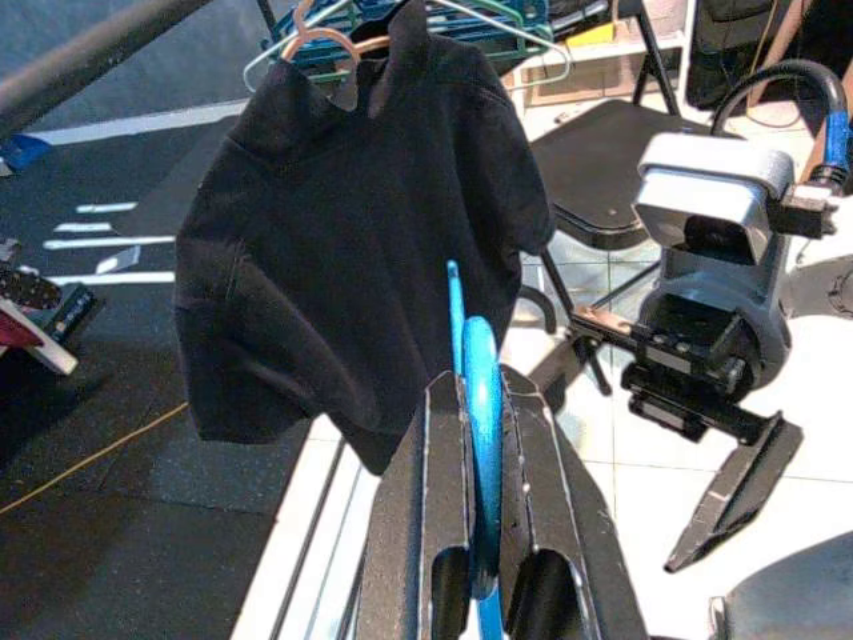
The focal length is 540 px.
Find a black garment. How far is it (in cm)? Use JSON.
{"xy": [329, 216], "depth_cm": 49.8}
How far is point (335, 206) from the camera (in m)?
0.497
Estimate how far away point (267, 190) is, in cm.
45.2
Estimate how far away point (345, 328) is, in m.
0.551
